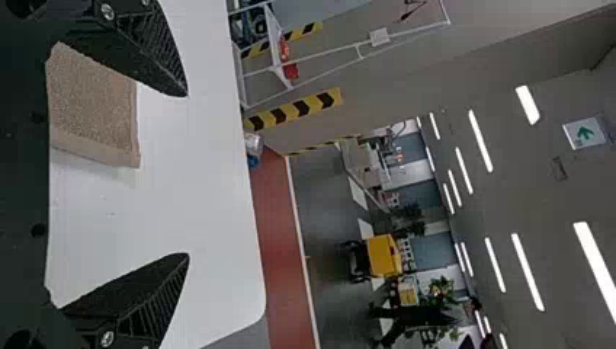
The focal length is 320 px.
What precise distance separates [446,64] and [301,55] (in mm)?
1059

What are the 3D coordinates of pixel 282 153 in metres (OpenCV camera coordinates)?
(-0.294, -0.192, 3.084)

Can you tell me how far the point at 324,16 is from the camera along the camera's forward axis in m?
2.470

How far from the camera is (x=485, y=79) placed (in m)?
2.383

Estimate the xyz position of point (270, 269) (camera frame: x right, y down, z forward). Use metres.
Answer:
(-0.313, 0.723, 2.359)

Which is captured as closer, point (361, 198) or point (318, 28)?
point (318, 28)

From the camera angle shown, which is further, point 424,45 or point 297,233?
point 297,233

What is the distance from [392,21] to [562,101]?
6.622ft

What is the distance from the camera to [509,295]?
7.075 metres

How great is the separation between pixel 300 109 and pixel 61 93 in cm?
215.7

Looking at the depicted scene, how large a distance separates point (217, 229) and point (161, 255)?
0.355 ft

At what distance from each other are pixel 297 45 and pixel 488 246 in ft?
24.184

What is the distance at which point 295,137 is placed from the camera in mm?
2786

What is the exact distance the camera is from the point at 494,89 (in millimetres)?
2565

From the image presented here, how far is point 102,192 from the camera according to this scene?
0.276 metres

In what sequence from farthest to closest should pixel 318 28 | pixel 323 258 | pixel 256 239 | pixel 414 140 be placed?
pixel 414 140
pixel 323 258
pixel 318 28
pixel 256 239

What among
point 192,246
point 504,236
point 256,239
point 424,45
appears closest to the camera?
point 192,246

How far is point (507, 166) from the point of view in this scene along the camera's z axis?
5.033m

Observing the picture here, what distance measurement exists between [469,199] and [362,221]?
3.452 m

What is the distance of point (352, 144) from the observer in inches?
282.04

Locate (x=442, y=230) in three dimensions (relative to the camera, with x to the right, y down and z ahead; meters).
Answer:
(5.618, 2.485, 13.631)

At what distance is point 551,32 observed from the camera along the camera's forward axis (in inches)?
77.39
